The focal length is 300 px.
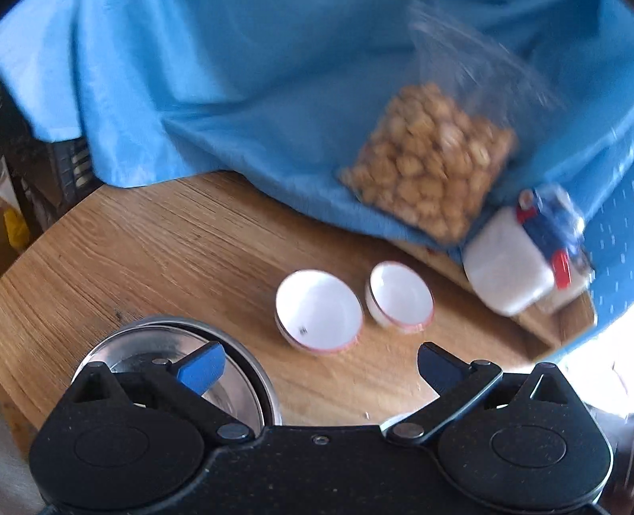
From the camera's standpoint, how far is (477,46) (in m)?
0.226

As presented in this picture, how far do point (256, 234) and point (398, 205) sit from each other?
17.1cm

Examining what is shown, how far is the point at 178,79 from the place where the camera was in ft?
0.949

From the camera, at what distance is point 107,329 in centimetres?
22.0

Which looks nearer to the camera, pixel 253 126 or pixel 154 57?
pixel 154 57

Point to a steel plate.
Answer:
(170, 357)

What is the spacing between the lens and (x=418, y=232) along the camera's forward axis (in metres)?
0.345

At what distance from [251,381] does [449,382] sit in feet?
0.543

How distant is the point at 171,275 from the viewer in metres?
0.282

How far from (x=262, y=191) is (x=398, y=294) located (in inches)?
8.48

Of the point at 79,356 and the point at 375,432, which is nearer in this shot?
the point at 375,432

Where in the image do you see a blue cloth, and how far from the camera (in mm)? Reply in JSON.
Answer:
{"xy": [238, 98], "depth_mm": 342}

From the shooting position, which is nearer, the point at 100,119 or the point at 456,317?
the point at 100,119

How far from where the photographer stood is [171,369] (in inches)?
3.64

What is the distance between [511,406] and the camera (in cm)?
5.9

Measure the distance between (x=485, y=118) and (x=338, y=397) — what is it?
12.90 inches

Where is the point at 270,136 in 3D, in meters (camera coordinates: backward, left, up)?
(-0.366, 0.060, 0.159)

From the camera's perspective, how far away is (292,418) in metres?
0.234

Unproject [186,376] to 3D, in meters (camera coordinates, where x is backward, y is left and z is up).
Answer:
(-0.096, 0.048, -0.043)
